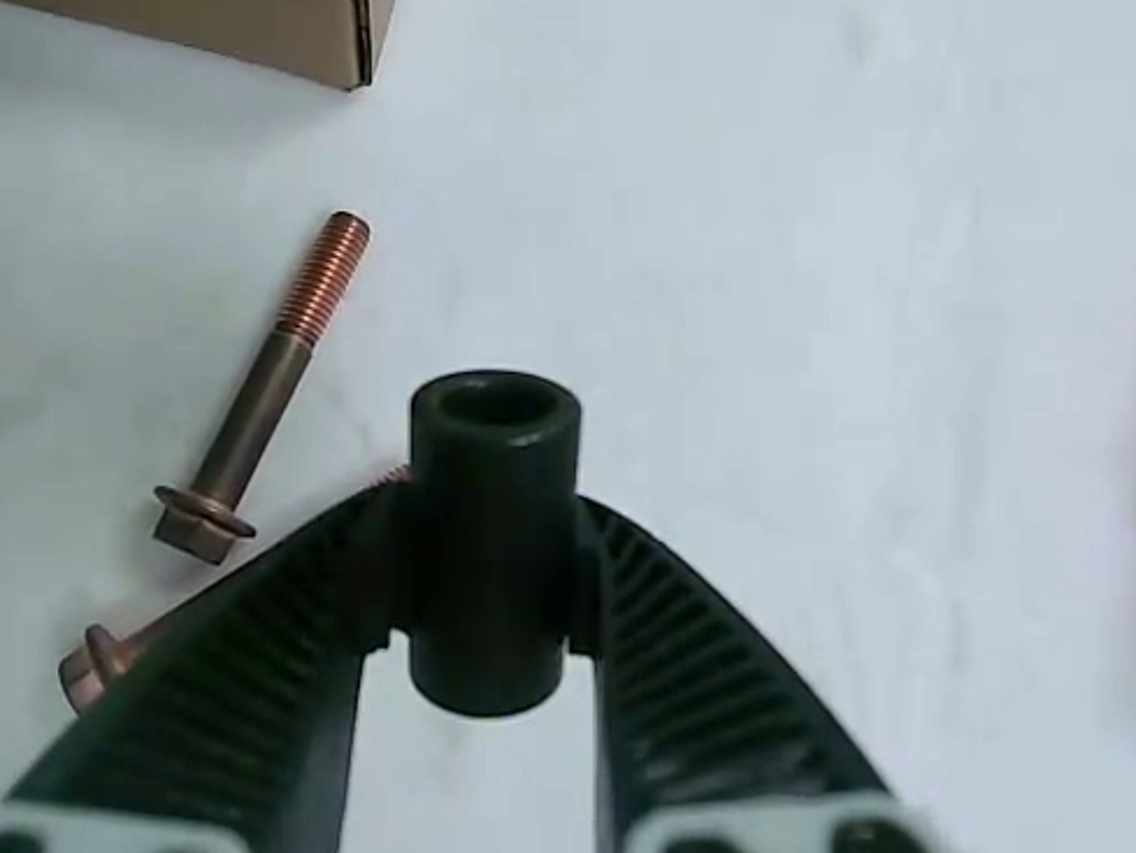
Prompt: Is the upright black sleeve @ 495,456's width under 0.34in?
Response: no

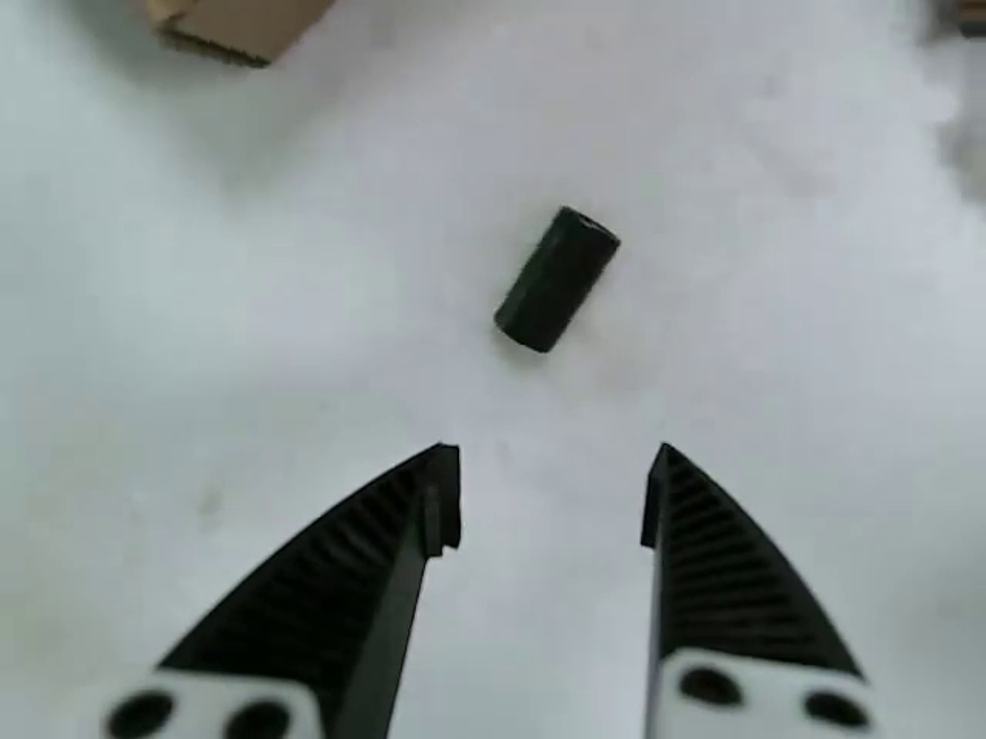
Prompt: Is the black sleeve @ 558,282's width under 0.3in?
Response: no

